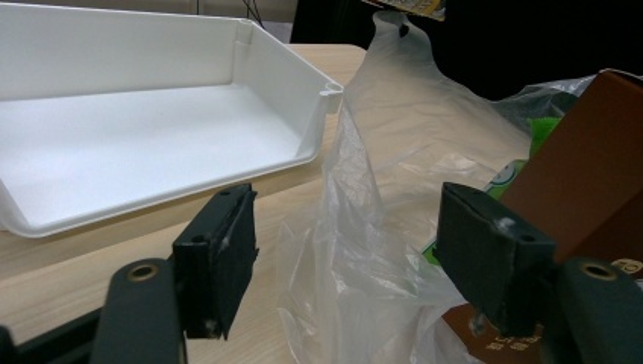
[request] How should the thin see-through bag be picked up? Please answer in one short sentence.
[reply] Pinch a gathered fold of the plastic and lift gently so it doesn't tear.
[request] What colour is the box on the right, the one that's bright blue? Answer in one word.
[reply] Brown
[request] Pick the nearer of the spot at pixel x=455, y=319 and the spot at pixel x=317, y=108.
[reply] The spot at pixel x=455, y=319, it seems.
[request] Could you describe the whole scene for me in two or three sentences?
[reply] Two dark gripper fingers reach over a light wood-grain surface, with a crumpled translucent plastic bag between them. An empty white open container sits on the left, and a brown box with some green packaging beside it is on the right. The background at the upper right is very dark.
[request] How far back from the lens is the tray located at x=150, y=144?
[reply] 30 centimeters or so.
